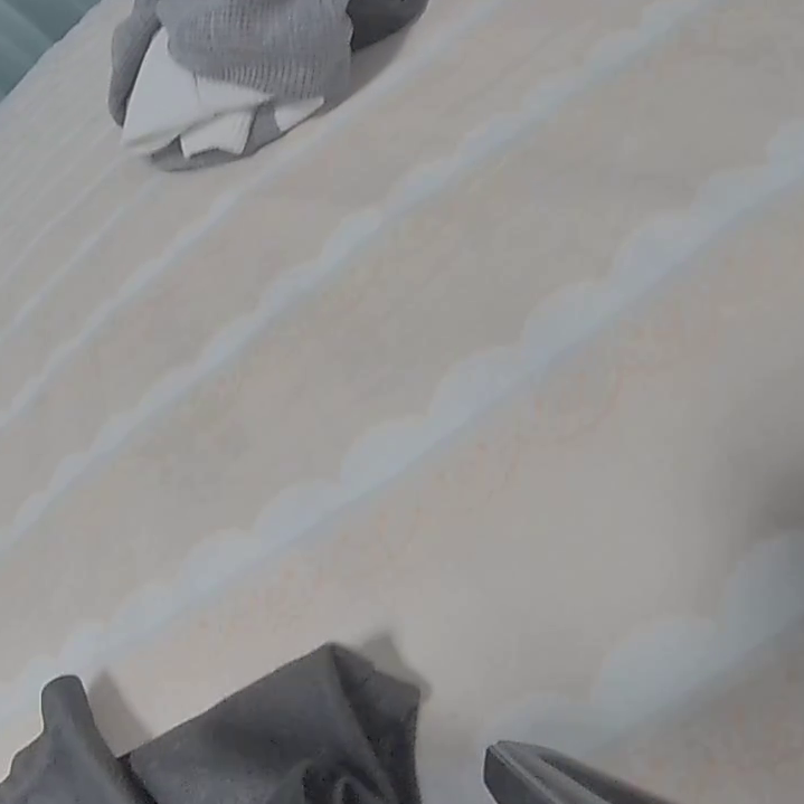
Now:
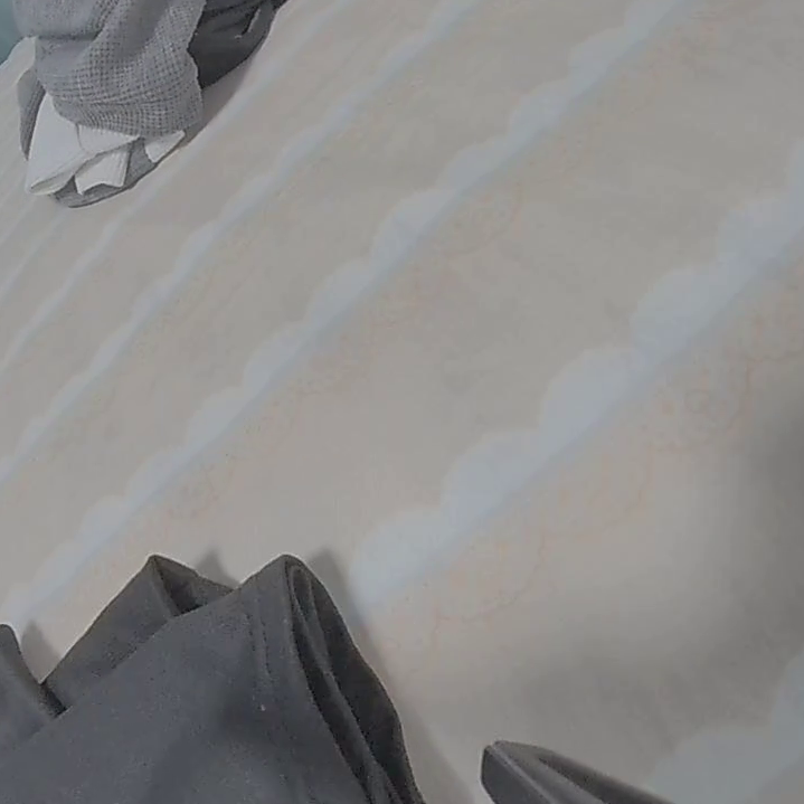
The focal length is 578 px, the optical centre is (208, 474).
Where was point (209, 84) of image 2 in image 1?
[359, 50]
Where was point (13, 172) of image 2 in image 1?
[89, 130]
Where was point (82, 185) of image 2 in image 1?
[189, 146]
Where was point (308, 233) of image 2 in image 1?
[515, 237]
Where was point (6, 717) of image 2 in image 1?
[65, 789]
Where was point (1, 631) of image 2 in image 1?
[67, 683]
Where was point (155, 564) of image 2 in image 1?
[331, 655]
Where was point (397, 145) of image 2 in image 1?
[627, 152]
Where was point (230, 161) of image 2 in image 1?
[392, 138]
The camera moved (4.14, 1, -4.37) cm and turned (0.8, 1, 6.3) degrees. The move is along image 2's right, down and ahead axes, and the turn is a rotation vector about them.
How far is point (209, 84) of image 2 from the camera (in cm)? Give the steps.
Same point in image 1: (359, 50)
Lens distortion: too large to triangulate
Depth by eye ≈ 27.9 cm
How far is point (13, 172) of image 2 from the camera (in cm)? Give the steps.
Same point in image 1: (89, 130)
Lens distortion: too large to triangulate
Depth by eye ≈ 48.6 cm
